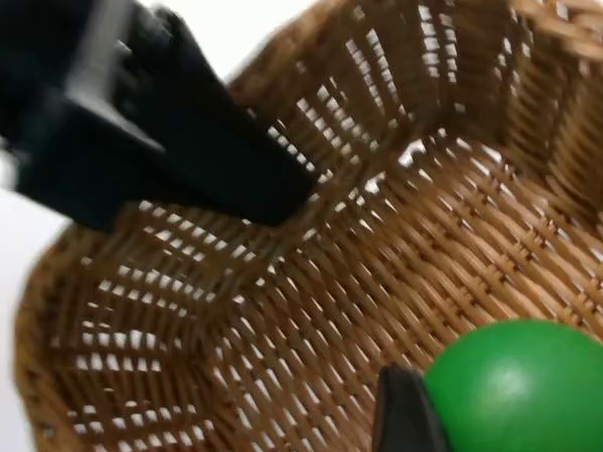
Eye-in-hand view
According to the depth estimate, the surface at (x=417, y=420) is 95 mm from the camera.
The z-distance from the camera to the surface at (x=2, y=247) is 389 mm.
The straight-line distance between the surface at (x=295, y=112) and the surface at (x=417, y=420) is 153 mm.
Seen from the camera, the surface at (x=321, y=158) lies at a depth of 253 mm.
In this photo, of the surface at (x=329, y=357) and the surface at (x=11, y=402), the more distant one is the surface at (x=11, y=402).
